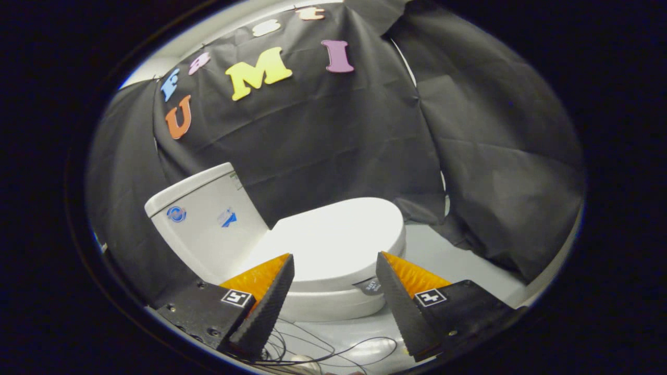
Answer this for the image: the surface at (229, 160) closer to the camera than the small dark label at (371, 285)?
Nope.
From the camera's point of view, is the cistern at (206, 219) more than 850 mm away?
Nope.
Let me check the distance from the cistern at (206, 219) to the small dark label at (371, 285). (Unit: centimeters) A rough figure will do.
44
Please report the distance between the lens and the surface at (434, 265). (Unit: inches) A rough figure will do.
23
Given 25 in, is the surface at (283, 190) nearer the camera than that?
Nope.
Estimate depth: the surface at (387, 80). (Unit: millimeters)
668
